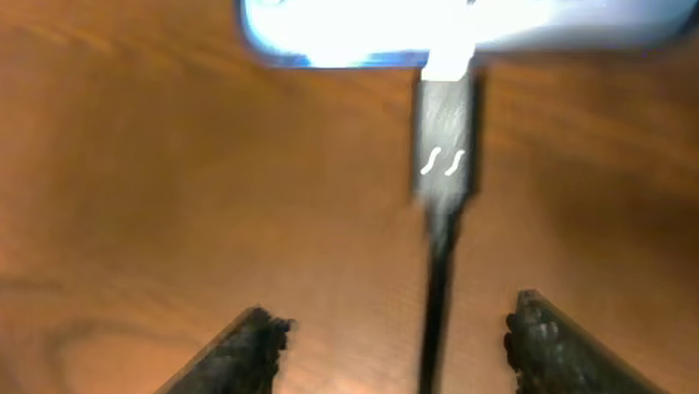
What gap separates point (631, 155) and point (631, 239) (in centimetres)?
5.0

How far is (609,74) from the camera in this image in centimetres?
28.4

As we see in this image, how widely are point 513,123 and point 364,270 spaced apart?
5.13 inches

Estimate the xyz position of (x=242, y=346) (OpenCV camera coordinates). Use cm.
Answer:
(-1.7, 2.4, 7.9)

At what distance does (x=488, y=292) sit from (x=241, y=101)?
0.221 m

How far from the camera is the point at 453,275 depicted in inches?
10.92

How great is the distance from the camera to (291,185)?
1.066ft

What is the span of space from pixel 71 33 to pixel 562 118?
0.419 m

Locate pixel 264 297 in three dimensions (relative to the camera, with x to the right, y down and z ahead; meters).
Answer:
(-0.052, 0.062, 0.306)

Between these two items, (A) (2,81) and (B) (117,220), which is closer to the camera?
(B) (117,220)

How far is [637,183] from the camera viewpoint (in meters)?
0.262

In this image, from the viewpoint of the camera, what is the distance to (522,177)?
11.10 inches

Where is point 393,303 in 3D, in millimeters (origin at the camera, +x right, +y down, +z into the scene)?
(26, 62, 282)

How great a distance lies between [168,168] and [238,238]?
3.25 inches

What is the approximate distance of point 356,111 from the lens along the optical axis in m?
0.328

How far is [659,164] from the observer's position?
262 millimetres

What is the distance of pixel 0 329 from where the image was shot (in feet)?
1.166

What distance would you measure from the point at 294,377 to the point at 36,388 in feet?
0.597

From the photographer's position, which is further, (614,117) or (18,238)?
(18,238)

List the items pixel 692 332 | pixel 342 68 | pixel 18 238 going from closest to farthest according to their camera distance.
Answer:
pixel 692 332 < pixel 342 68 < pixel 18 238

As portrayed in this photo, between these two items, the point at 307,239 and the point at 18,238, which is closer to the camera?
the point at 307,239

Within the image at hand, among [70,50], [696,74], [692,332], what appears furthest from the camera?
[70,50]

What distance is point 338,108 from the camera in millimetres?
332
